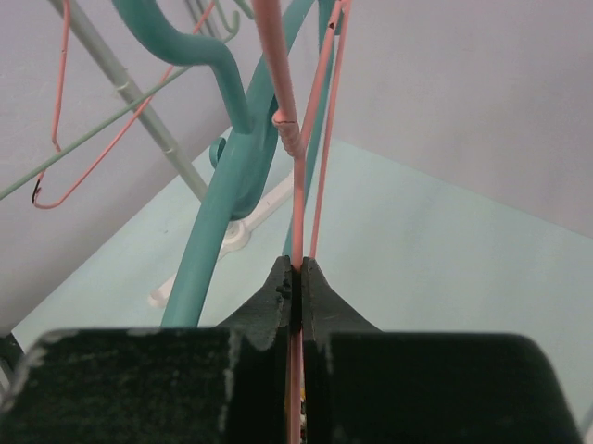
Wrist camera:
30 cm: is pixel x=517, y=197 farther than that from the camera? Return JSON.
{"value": true}
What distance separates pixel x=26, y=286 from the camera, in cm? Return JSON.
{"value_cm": 72.9}
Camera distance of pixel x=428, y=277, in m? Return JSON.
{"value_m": 0.569}
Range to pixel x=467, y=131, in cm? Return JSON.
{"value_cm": 55.8}
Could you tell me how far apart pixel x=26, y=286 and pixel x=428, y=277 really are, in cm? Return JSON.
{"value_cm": 77.7}
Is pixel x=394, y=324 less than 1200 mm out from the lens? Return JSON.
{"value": true}
